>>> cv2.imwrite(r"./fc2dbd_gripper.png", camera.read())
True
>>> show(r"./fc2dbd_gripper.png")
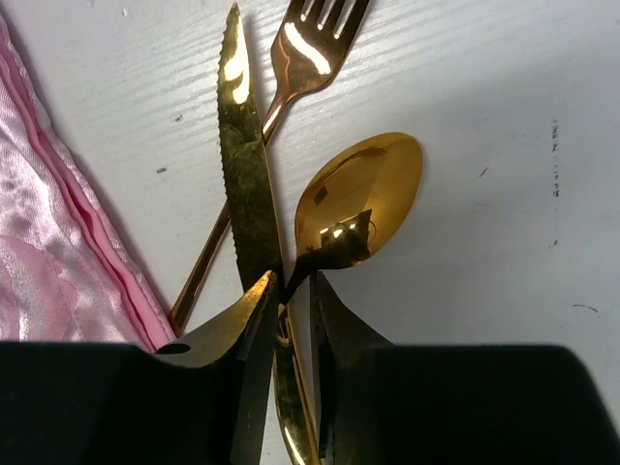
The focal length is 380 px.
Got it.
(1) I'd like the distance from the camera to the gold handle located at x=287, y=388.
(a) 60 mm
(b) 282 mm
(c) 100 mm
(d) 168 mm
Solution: (d)
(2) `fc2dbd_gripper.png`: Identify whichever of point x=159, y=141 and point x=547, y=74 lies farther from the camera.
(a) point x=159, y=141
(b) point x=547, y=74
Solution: (a)
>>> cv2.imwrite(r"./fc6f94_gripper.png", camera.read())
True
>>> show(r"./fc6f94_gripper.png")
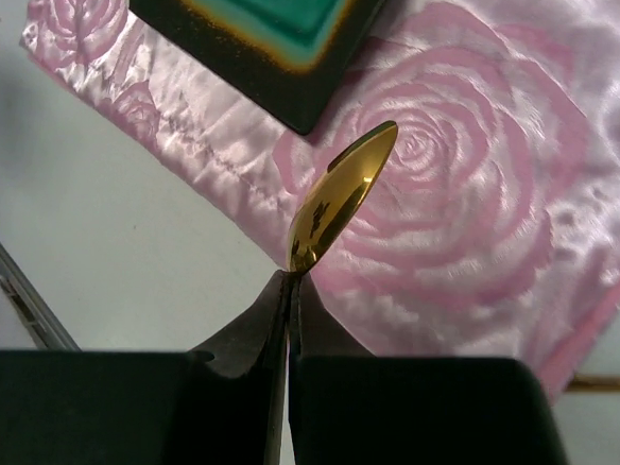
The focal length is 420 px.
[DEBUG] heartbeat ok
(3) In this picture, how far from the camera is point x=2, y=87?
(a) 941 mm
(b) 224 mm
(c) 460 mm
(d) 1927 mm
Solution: (c)
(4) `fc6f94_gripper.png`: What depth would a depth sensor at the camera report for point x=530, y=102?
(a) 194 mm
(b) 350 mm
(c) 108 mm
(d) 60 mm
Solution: (a)
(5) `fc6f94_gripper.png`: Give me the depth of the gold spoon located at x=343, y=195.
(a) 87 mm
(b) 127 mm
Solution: (b)
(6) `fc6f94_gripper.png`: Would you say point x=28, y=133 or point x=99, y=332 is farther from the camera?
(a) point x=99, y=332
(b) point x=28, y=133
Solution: (b)
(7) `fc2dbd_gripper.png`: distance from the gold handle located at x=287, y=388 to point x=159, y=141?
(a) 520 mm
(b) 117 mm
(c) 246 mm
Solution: (b)
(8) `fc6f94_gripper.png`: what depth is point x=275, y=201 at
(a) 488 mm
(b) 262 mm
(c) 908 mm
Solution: (b)
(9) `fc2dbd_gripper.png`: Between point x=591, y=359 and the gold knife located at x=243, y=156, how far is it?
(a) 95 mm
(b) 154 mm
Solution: (b)
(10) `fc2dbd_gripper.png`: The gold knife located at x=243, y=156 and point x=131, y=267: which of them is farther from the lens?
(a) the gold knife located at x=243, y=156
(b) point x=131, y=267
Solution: (b)
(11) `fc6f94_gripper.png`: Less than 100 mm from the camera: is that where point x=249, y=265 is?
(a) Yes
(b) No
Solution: (b)
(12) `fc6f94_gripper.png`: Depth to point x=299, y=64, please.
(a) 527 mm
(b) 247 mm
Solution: (b)
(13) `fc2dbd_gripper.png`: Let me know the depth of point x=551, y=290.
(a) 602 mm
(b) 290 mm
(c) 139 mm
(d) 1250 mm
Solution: (c)
